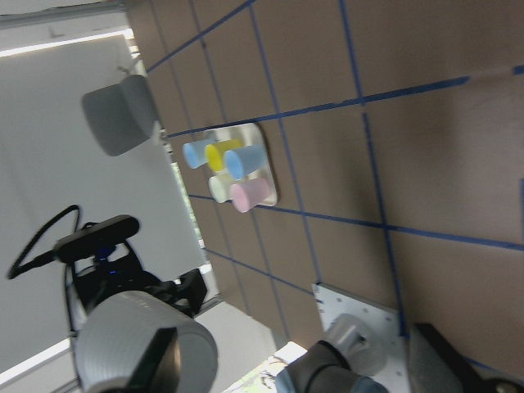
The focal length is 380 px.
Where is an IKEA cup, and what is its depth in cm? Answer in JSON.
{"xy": [244, 160], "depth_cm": 89.8}
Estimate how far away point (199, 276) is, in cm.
39.0
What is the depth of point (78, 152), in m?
2.247
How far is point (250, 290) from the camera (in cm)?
135.1
